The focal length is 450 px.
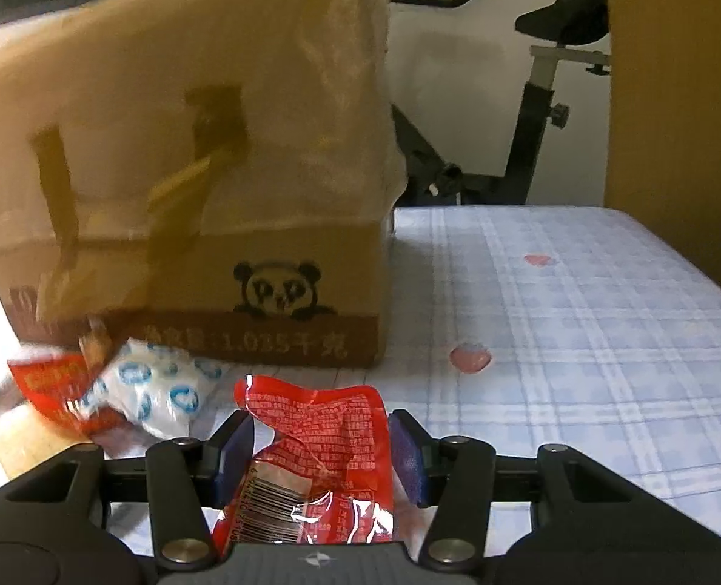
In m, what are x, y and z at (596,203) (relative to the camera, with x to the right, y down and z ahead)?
(0.638, -0.243, 1.089)

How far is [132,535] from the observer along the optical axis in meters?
0.154

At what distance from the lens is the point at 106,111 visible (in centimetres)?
19.4

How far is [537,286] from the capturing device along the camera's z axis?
33.4 cm

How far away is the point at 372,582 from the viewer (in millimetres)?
49

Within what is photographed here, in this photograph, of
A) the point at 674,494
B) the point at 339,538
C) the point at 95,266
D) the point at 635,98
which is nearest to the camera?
the point at 339,538

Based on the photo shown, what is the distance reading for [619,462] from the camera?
17.8cm

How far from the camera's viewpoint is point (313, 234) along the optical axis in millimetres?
220

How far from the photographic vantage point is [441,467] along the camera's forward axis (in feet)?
0.309

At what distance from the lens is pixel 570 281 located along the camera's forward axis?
338mm

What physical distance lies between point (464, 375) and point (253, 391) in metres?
0.138

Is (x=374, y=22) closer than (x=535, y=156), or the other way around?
(x=374, y=22)

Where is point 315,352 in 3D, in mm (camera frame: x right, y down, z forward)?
(-25, 34, 254)

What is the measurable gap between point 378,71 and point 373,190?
5.6cm

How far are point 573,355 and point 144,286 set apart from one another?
25.9cm

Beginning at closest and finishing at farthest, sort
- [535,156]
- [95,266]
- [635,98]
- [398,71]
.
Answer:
[95,266]
[635,98]
[535,156]
[398,71]

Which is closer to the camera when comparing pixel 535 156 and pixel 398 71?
pixel 535 156

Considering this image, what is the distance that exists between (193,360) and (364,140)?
15.1cm

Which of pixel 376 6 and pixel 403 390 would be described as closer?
pixel 376 6

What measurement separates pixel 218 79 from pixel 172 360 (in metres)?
0.147

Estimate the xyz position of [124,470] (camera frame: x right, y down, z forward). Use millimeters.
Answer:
(-49, 38, 81)

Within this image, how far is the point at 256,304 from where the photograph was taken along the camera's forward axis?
9.56 inches

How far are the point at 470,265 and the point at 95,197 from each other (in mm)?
286
